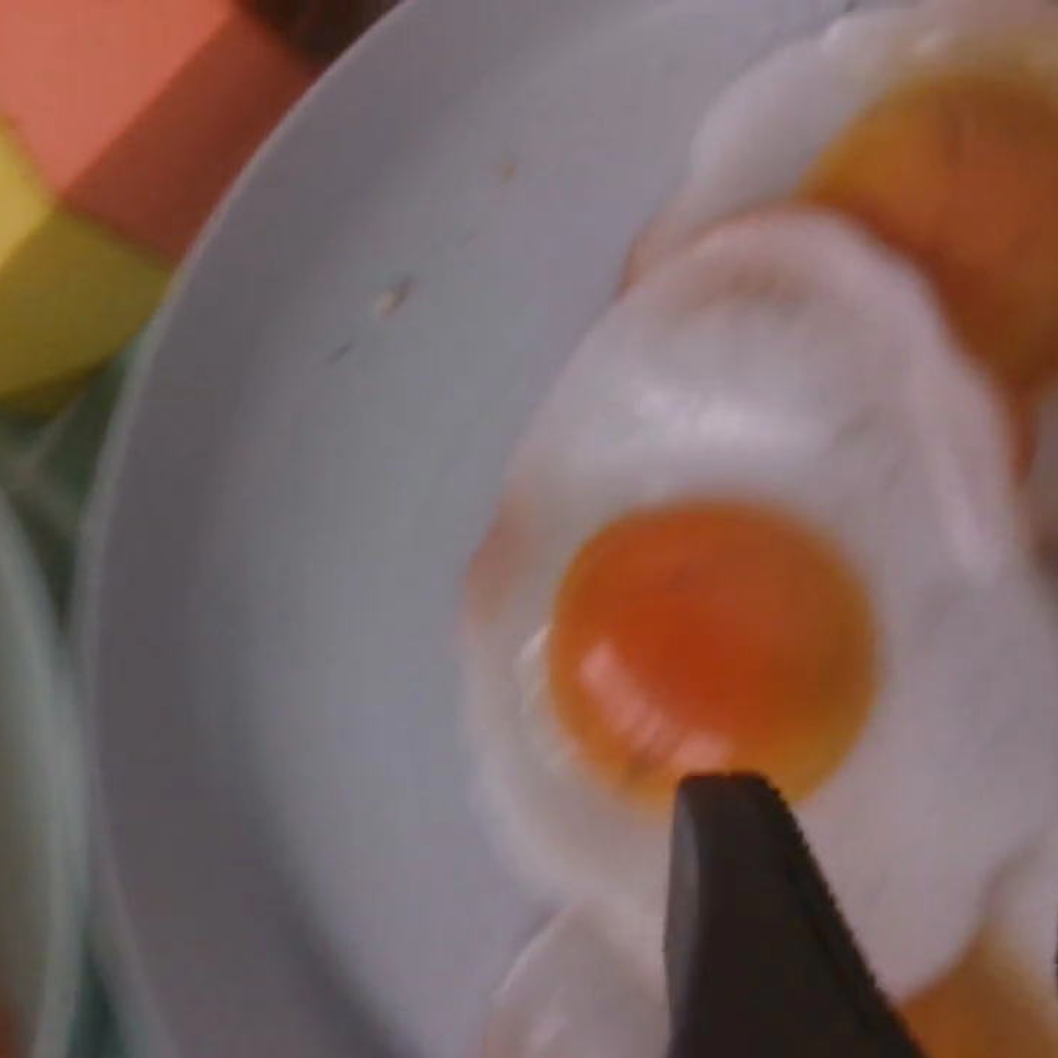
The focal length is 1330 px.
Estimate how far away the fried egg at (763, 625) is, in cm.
15.8
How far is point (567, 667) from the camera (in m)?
0.162
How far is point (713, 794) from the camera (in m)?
0.105
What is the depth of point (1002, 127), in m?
0.159
